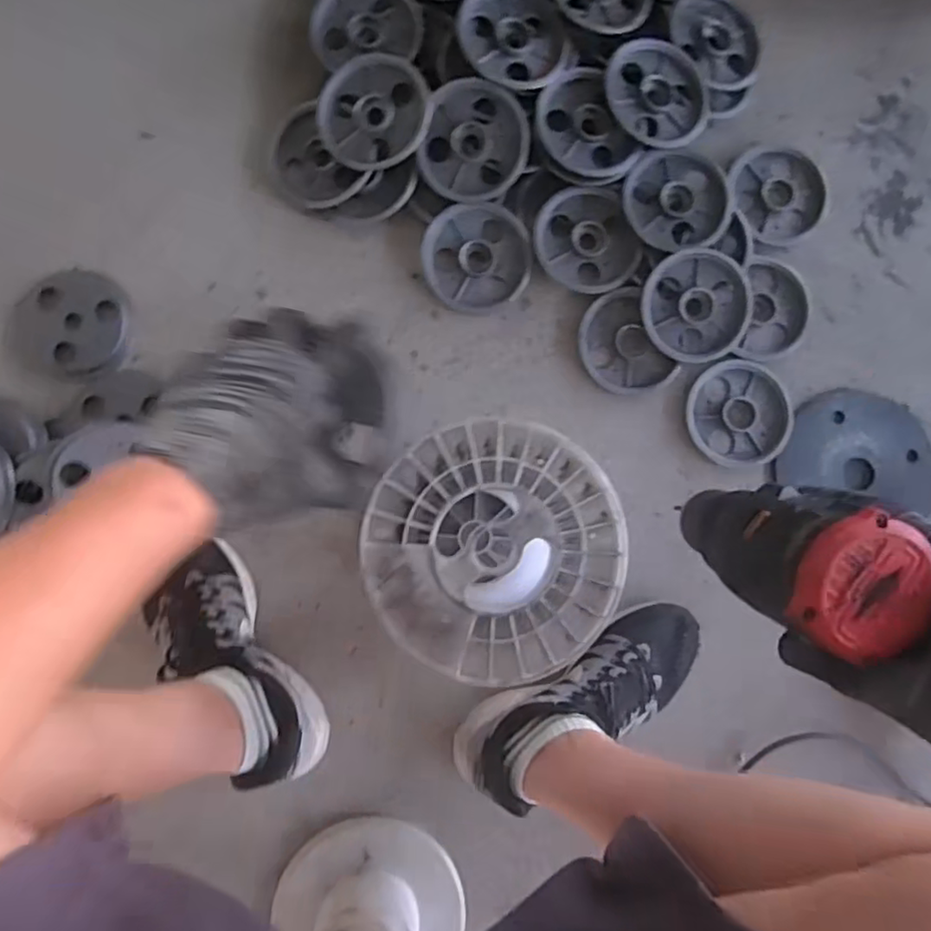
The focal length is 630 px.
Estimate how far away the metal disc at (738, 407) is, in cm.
73.7
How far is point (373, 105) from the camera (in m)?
0.674
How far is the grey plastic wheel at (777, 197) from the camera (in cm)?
75.1
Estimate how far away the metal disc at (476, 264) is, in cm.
72.7
